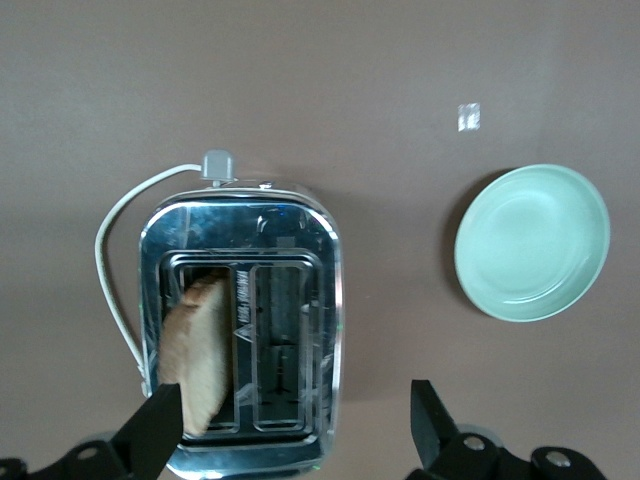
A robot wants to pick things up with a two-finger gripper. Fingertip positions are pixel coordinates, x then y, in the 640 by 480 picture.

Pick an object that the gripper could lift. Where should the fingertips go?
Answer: [[155, 368], [218, 366]]

